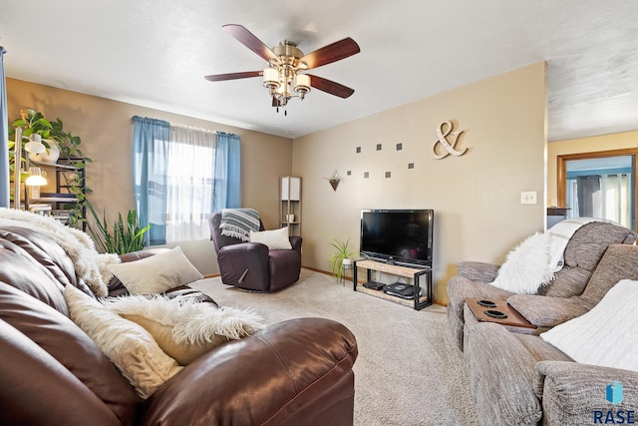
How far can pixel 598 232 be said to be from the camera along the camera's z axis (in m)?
1.91

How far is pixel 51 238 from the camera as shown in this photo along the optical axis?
52.6 inches

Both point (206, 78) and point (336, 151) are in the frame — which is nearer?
point (206, 78)

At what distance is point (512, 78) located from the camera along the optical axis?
2684mm

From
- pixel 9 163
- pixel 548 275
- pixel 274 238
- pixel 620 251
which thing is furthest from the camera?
pixel 274 238

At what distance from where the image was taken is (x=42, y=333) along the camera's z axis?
0.55 metres

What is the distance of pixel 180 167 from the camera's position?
13.3 ft

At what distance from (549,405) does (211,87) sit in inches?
142

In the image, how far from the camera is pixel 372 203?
13.2ft

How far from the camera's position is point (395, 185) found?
147 inches

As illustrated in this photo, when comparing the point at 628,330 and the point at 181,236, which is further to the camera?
the point at 181,236

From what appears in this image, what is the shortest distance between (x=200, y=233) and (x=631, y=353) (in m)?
4.41

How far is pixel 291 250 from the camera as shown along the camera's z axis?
395 cm

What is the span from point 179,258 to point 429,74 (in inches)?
114

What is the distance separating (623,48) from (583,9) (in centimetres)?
86

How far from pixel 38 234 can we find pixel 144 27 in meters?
1.73

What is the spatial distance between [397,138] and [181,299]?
327 centimetres

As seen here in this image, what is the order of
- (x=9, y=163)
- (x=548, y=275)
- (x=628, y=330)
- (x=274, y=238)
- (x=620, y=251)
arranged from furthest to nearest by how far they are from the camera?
(x=274, y=238) → (x=9, y=163) → (x=548, y=275) → (x=620, y=251) → (x=628, y=330)

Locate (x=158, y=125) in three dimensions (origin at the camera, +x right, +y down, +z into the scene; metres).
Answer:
(-2.22, -1.21, 3.82)

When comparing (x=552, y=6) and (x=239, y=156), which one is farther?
(x=239, y=156)

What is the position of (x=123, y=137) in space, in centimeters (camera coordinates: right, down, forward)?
(-256, -99, 362)

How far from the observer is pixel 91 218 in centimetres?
340

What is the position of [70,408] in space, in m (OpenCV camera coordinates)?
(-0.42, 0.33, 0.46)
